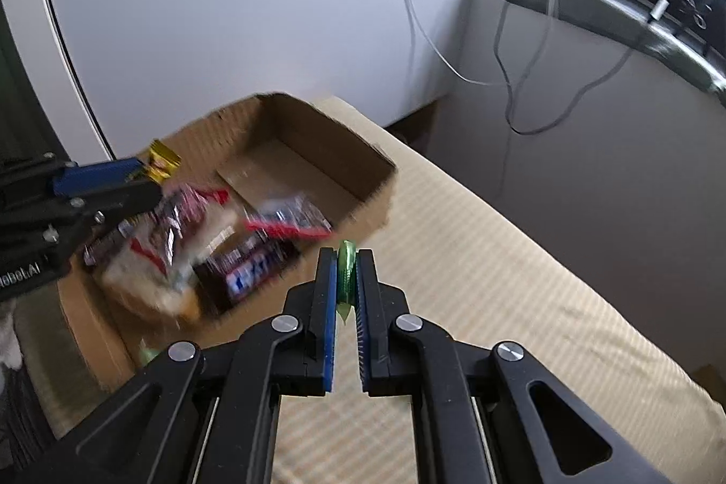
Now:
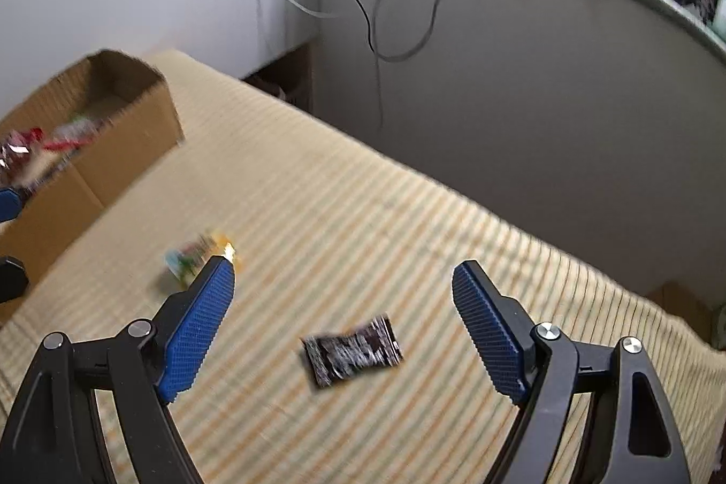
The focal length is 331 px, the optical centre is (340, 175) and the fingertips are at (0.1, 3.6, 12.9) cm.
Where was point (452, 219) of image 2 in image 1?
[607, 325]
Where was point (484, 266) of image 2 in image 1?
[621, 362]
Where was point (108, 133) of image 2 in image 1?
[348, 228]
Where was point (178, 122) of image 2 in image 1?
[388, 205]
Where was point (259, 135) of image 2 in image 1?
[461, 228]
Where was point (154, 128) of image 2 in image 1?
[374, 216]
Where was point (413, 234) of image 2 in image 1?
[584, 337]
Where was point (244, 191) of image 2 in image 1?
[462, 292]
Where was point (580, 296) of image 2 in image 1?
[670, 385]
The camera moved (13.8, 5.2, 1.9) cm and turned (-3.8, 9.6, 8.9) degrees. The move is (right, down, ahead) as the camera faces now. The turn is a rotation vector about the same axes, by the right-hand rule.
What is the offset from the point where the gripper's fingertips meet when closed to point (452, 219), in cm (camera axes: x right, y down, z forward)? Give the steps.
Same point in image 1: (607, 325)
Lens distortion: too large to triangulate
Estimated depth ≈ 22.6 cm
Right of the camera ≈ 8.0 cm
Down from the camera ≈ 3.1 cm
From the fingertips = (right, down, depth) − fingertips = (8.0, 3.1, 22.6) − (0.1, 3.6, 12.9) = (7.9, -0.5, 9.7) cm
Between the fingers? no
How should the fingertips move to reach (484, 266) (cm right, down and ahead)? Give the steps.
Same point in image 1: (621, 362)
Lens distortion: too large to triangulate
Estimated depth ≈ 20.2 cm
Right of the camera ≈ 9.7 cm
Down from the camera ≈ 6.1 cm
From the fingertips = (right, down, depth) − fingertips = (9.7, 6.1, 20.2) − (0.1, 3.6, 12.9) = (9.6, 2.5, 7.3) cm
Between the fingers? no
